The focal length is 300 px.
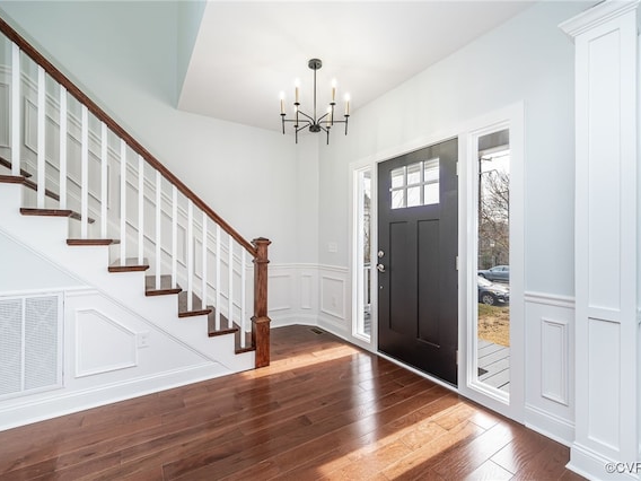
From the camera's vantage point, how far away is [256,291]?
2977 millimetres

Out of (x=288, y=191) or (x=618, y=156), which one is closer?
(x=618, y=156)

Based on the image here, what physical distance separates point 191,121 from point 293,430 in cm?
349

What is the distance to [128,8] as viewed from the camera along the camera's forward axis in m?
3.37

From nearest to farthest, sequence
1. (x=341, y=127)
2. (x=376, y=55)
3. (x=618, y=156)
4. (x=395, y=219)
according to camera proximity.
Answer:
(x=618, y=156) < (x=376, y=55) < (x=395, y=219) < (x=341, y=127)

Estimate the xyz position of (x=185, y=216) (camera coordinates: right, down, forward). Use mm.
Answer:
(-1610, -290, 3583)

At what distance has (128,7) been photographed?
11.1 ft

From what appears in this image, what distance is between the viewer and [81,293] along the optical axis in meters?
2.16

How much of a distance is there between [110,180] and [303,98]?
2.24 meters

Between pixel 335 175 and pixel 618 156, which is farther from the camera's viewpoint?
pixel 335 175

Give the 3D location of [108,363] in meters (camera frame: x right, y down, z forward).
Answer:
(-1.60, 0.93, 2.26)

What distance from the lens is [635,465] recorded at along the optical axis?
150 cm

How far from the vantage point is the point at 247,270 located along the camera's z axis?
157 inches

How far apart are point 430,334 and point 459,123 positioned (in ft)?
5.93

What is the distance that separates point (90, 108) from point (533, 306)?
3400 millimetres

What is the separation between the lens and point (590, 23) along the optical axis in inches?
63.7

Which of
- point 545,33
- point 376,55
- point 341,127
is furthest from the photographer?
point 341,127

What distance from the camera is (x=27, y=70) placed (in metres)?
2.89

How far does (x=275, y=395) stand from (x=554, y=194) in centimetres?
241

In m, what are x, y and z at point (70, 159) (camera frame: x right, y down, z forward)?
(-2.55, -0.82, 3.04)

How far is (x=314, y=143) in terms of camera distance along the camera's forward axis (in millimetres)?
4315

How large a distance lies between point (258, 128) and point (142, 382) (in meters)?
3.23
